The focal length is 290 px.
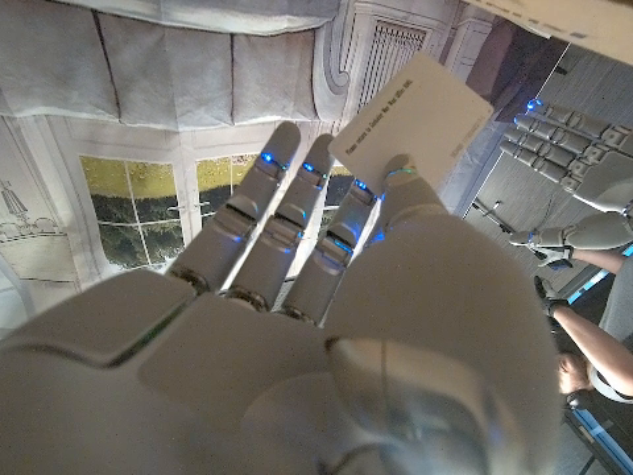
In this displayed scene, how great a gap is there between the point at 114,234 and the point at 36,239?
13.8 cm

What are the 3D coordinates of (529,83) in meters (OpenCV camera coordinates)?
(0.663, -0.440, 0.872)

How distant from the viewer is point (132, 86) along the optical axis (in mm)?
505

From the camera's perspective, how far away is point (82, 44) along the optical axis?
46.7 centimetres

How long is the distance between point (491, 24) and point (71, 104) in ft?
2.943

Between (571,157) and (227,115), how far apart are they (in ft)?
1.823

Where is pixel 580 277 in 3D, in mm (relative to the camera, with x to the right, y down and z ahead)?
(1467, 206, 1503)

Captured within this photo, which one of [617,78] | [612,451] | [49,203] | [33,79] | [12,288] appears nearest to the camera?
[33,79]

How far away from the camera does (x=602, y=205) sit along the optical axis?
1.071ft

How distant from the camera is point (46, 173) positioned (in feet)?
1.832

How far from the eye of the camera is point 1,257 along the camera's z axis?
618 mm

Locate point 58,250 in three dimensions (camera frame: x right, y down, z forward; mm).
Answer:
(-525, 25, 647)

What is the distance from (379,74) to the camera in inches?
26.36

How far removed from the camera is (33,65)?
0.467 metres

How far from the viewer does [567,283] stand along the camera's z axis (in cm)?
155.1

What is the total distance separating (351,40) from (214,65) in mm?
274

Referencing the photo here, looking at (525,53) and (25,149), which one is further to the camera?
(525,53)

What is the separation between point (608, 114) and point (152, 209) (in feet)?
6.865

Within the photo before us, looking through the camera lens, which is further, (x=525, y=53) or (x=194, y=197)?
(x=525, y=53)

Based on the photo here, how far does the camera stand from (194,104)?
0.539 metres

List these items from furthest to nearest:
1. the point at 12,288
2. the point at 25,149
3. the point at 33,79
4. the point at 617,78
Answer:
the point at 617,78 > the point at 12,288 > the point at 25,149 > the point at 33,79

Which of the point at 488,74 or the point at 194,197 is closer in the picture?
the point at 194,197

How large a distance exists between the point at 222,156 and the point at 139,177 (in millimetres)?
153
